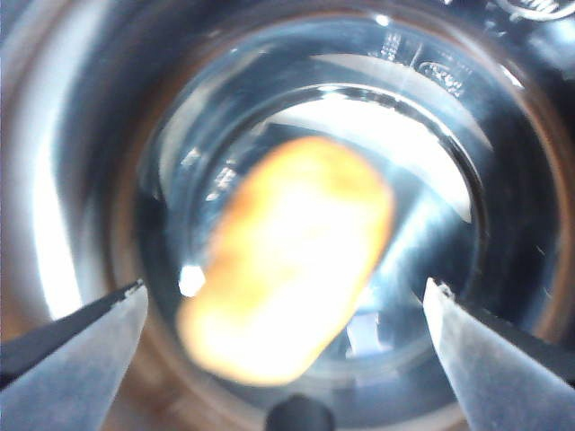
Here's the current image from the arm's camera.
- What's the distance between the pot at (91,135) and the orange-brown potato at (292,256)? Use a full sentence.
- The straight-line distance between the pot at (91,135) and the orange-brown potato at (292,256) is 9.2 cm.
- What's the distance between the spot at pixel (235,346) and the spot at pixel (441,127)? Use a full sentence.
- The straight-line distance between the spot at pixel (235,346) and the spot at pixel (441,127) is 13.6 cm.
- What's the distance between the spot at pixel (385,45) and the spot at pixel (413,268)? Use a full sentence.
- The straight-line distance between the spot at pixel (385,45) and the spot at pixel (413,268) is 10.4 cm.
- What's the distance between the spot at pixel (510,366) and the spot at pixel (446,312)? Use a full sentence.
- The straight-line distance between the spot at pixel (510,366) and the spot at pixel (446,312) is 3.2 cm.
